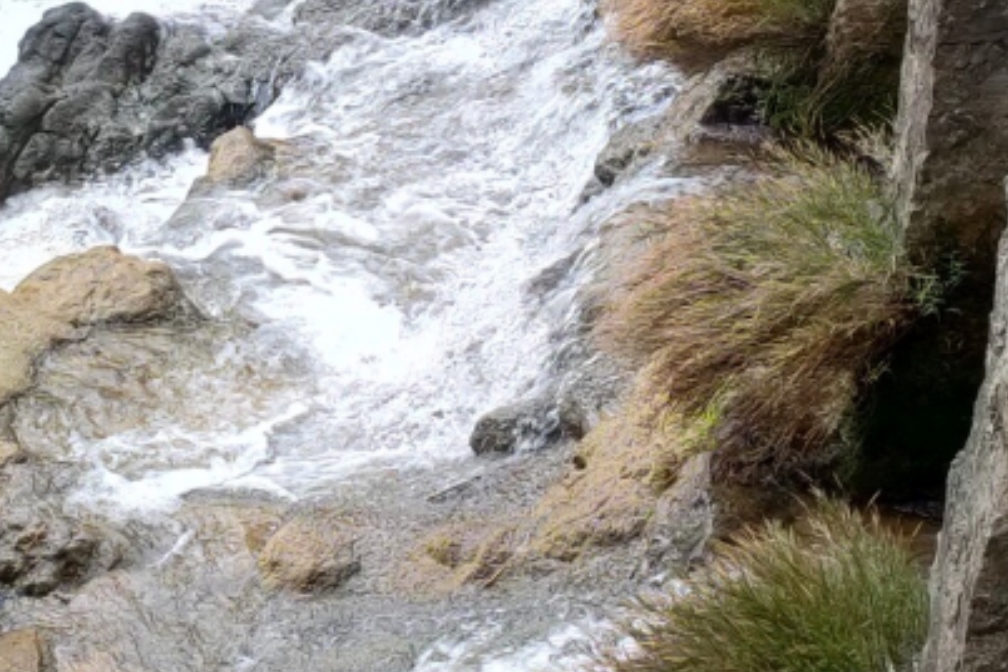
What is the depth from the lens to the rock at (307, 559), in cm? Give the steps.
Edges: (256, 556), (357, 556)
True size across the line of sight ≈ 33.9 cm
Apparent size = 357 - 256 = 101 px
Focal length ≈ 2170 px
Distance from the camera = focal length × true size / apparent size = 2170 × 33.9 / 101 = 728.3 cm
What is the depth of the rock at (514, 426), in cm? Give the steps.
Edges: (468, 439), (559, 414)
True size across the line of sight ≈ 33.2 cm
Apparent size = √((559 - 468)² + (439 - 414)²) = 94 px
Distance from the camera = focal length × true size / apparent size = 2170 × 33.2 / 94 = 766.4 cm
